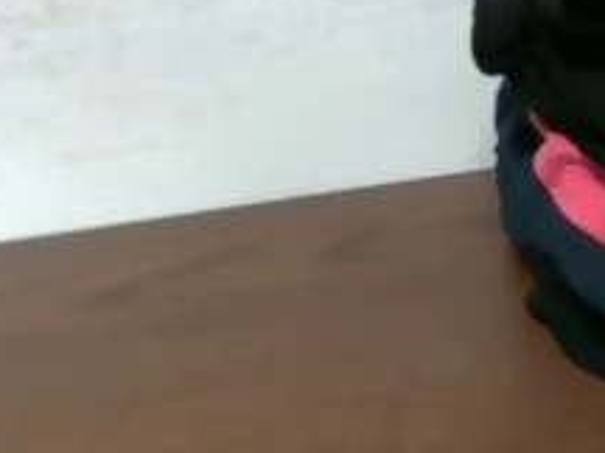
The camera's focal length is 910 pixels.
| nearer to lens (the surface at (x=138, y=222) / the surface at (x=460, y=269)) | the surface at (x=460, y=269) |
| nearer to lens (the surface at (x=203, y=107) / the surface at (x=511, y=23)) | the surface at (x=511, y=23) |
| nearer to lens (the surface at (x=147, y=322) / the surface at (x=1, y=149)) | the surface at (x=147, y=322) |
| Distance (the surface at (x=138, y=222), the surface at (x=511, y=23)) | 32.7 centimeters |
